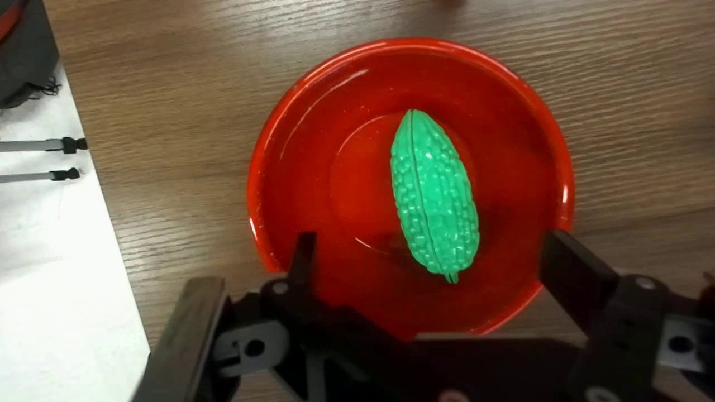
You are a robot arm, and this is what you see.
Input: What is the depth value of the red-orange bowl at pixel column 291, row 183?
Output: Somewhere near 244 mm.
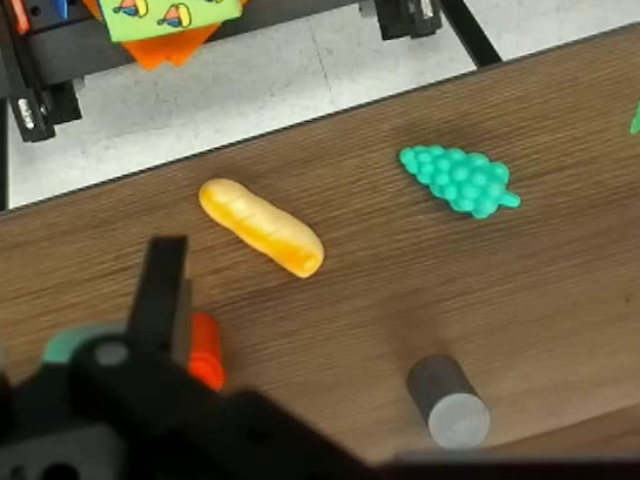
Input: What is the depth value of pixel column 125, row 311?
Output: Somewhere near 622 mm.
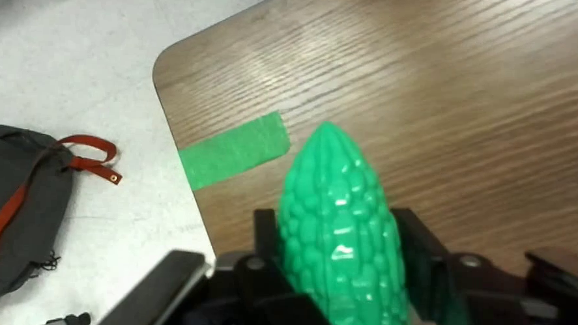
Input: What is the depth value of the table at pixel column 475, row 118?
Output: Somewhere near 242 mm.
